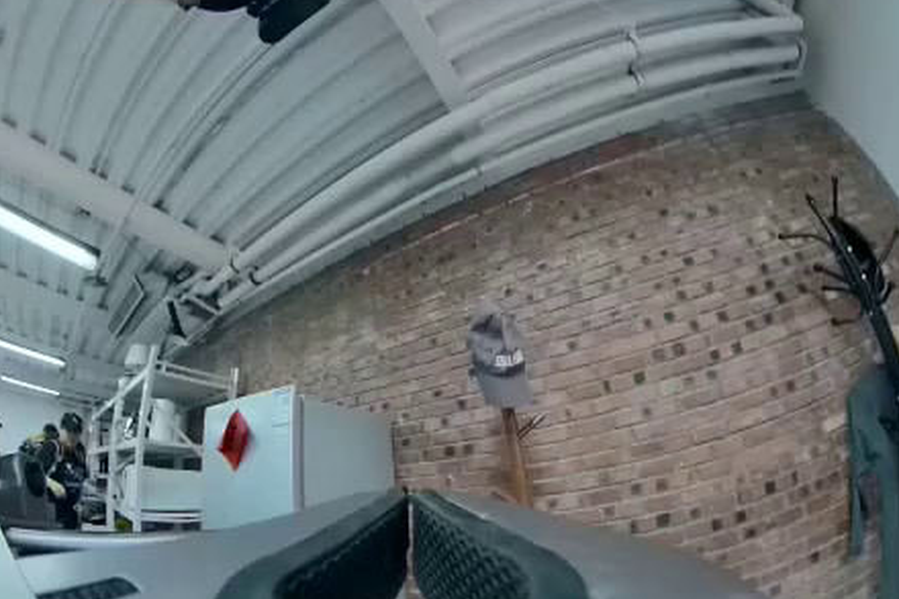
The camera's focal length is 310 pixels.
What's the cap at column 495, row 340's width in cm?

12.3 cm

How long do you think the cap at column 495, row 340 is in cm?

26.6 cm

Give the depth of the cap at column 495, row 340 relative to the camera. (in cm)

73.2 cm

